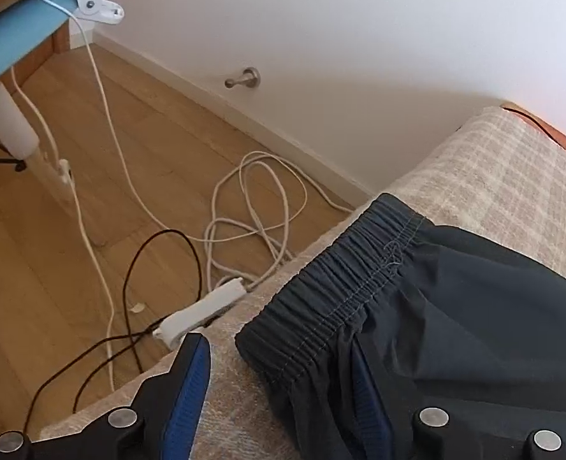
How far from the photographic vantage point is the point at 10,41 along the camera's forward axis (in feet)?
0.745

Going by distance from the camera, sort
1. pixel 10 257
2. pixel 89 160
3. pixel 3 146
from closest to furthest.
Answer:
1. pixel 3 146
2. pixel 10 257
3. pixel 89 160

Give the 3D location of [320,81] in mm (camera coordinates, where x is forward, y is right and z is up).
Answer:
(705, 71, 281)

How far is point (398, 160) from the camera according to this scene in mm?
682

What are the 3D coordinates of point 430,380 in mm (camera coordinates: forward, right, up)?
(125, 52, -53)

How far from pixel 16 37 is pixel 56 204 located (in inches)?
18.59

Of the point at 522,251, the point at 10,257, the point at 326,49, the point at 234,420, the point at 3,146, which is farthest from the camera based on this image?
the point at 326,49

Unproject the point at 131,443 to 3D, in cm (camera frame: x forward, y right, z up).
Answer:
(6.7, -3.1, -4.3)

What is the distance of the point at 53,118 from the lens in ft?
2.680

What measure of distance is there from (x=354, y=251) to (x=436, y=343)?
0.049 m

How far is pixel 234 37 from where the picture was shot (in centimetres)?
77.8

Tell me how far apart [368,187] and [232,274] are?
323 millimetres

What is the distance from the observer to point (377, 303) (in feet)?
0.465

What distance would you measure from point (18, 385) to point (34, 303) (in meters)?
0.135

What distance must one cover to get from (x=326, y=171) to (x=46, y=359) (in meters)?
0.615

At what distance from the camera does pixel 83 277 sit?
559mm

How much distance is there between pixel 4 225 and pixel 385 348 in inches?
27.99

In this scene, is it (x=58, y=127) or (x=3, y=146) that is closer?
(x=3, y=146)

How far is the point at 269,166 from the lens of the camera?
824 millimetres

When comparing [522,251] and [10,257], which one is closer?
[522,251]

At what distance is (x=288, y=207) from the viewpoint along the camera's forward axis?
2.468 feet

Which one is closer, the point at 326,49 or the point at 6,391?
the point at 6,391

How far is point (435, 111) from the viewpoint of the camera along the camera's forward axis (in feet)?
1.929
